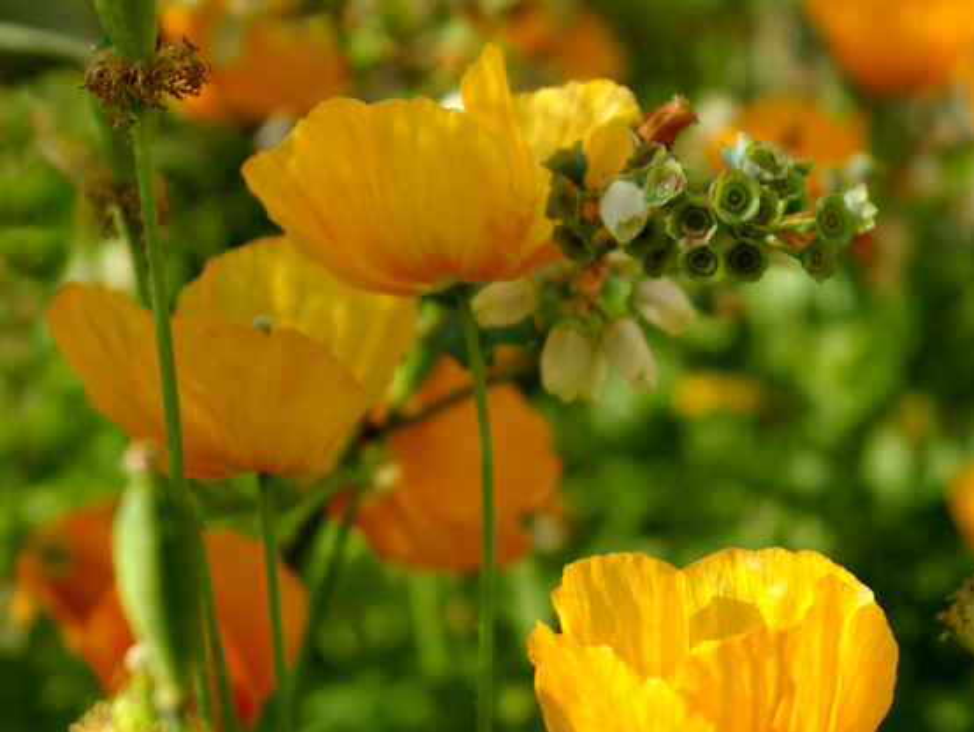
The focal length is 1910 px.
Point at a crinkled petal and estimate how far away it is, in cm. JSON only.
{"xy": [303, 307], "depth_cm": 31.3}
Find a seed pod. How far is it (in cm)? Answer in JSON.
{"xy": [159, 569], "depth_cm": 21.4}
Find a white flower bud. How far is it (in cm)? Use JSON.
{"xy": [630, 352], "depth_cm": 29.0}
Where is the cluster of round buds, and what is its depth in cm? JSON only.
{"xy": [709, 215], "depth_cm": 26.1}
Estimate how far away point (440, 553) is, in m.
0.36
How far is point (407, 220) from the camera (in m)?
0.27
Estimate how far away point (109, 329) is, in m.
0.27
